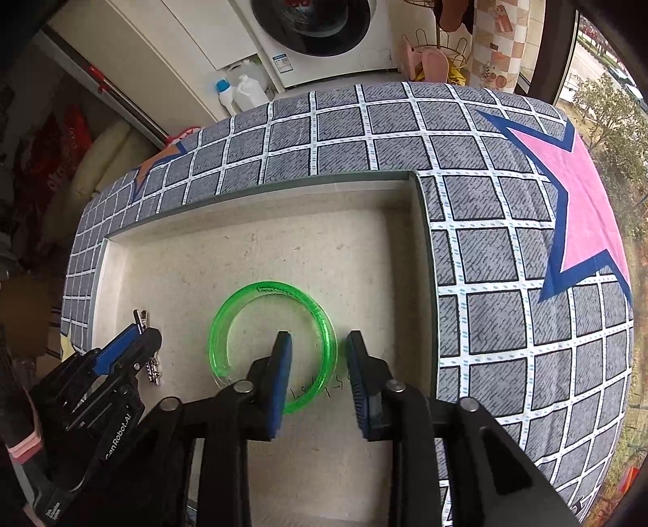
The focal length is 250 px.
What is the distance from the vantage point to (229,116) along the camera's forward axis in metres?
0.96

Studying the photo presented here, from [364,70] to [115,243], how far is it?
1.23 meters

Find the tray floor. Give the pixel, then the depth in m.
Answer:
(203, 259), 0.172 m

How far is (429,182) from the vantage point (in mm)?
140

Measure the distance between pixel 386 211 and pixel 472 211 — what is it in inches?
2.20

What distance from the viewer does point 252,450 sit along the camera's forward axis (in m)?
0.13

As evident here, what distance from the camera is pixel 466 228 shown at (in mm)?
128

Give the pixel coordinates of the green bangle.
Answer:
[272,344]

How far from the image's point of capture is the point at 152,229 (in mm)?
177

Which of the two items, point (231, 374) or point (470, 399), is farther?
point (231, 374)

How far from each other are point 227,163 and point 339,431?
0.22 metres

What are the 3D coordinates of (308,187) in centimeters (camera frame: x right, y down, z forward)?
(-0.5, -4.9, 13.0)

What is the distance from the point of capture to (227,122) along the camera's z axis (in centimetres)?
20.9

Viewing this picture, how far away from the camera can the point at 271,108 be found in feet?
0.65

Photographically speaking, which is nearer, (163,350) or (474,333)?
(474,333)

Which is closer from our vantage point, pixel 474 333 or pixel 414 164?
pixel 474 333

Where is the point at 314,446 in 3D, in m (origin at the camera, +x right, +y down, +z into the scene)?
(-0.002, 0.097, 0.118)

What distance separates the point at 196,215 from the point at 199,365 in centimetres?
10.5

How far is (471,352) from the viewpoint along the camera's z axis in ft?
0.37
